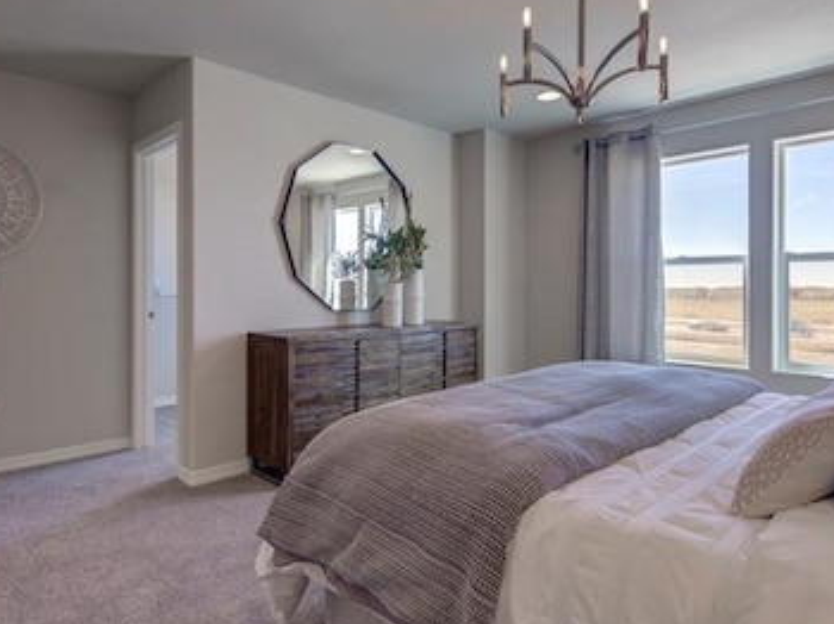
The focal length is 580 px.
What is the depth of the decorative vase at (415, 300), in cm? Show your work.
Edges: (415, 269), (415, 325)
True size ≈ 40.2 cm
Size in pixels = 325 - 269 = 56 px
Depth = focal length * true size / size in pixels = 580 * 40.2 / 56 = 416.4 cm
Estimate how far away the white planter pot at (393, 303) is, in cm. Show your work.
Edges: (392, 279), (391, 327)
True size ≈ 33.5 cm
Size in pixels = sqrt((392 - 391)^2 + (327 - 279)^2) = 48 px
Depth = focal length * true size / size in pixels = 580 * 33.5 / 48 = 404.8 cm
